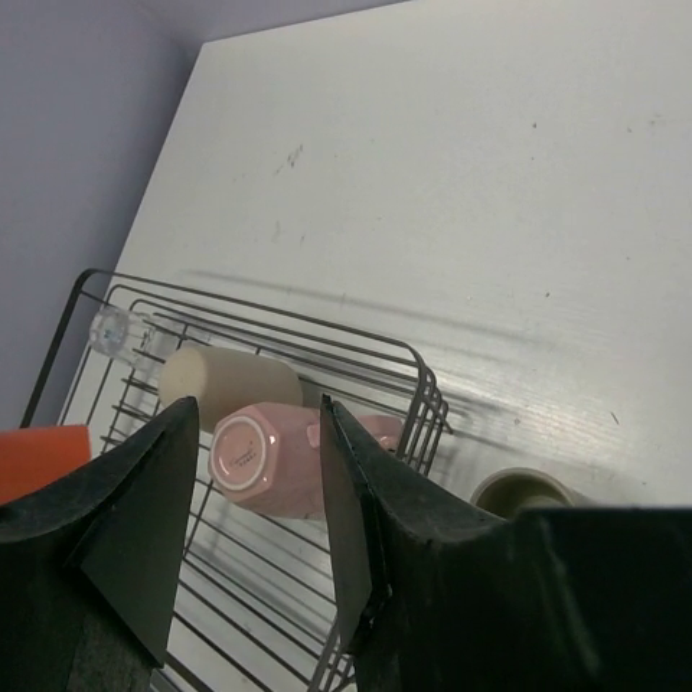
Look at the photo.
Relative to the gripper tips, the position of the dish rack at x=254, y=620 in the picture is lower.
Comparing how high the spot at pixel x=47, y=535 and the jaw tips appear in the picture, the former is lower.
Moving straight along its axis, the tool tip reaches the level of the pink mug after 84 mm.
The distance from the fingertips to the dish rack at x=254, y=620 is 396 mm.
